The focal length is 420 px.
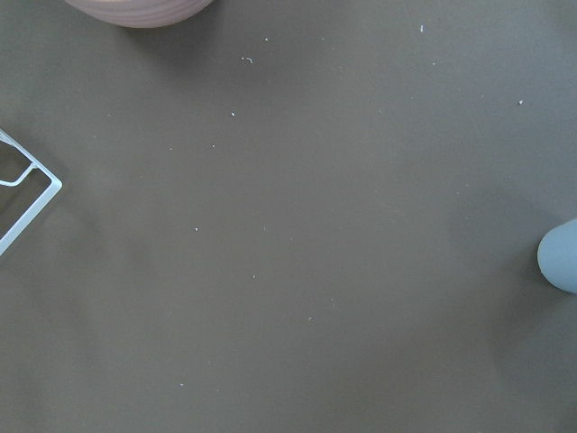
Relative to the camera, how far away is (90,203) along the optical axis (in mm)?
377

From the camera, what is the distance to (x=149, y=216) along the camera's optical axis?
37.5cm

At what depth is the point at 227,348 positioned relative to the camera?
14.10 inches

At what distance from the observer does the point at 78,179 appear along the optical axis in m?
0.380

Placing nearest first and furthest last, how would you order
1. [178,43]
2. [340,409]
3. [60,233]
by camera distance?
[340,409] → [60,233] → [178,43]

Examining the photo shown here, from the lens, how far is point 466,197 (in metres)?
0.375

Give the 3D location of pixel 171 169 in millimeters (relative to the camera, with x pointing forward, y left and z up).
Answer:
(381, 106, 45)

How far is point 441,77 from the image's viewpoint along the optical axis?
1.284 ft

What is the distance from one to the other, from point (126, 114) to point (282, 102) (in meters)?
0.145

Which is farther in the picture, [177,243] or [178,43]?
[178,43]

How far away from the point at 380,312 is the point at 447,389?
0.083 meters

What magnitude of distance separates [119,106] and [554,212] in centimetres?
40.6

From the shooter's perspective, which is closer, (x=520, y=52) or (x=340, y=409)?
(x=340, y=409)

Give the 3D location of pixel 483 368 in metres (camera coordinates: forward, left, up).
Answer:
(0.354, -0.165, -0.126)

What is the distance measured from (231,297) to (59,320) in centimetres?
15.0

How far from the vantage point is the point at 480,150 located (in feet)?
1.250

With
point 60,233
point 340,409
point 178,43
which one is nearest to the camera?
point 340,409

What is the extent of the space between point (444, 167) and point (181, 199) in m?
0.238

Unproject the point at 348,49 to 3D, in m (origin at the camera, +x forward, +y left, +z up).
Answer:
(0.396, -0.056, 0.160)

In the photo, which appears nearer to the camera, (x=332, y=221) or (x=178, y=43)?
(x=332, y=221)

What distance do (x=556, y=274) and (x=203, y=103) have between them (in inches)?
13.38

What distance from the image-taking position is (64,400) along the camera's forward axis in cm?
35.3

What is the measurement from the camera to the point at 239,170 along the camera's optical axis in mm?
380
